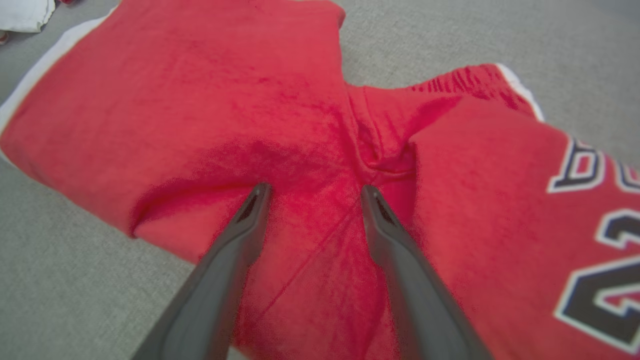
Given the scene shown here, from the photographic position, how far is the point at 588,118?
12.7 cm

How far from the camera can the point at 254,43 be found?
0.404ft

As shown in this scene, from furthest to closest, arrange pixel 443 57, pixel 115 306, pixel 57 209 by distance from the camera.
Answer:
1. pixel 443 57
2. pixel 57 209
3. pixel 115 306

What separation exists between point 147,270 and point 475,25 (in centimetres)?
24.9

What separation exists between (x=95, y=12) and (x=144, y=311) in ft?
0.83

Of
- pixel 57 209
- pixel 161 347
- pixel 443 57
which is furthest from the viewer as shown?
pixel 443 57

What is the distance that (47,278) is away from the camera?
10.9 cm

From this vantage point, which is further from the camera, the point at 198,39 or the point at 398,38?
the point at 398,38

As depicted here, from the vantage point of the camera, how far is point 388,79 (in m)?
0.14

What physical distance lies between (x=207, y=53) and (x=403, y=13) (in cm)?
14.3

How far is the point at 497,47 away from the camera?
15.7 cm

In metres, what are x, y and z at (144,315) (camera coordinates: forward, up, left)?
(0.097, -0.056, 0.070)

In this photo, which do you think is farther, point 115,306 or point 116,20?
point 116,20

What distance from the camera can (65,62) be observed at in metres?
0.13

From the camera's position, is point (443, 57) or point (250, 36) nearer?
point (250, 36)

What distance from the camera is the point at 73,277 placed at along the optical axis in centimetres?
10.7

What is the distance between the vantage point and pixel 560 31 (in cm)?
17.1

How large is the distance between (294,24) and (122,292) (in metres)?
0.15

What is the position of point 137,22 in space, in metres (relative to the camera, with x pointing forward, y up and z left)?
(0.134, 0.089, 0.102)

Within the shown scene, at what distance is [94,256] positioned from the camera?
0.362 feet

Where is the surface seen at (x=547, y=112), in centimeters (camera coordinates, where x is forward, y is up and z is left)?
(12.9, 3.6, -12.7)

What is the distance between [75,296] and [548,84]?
0.27m

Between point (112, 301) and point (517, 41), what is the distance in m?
0.28
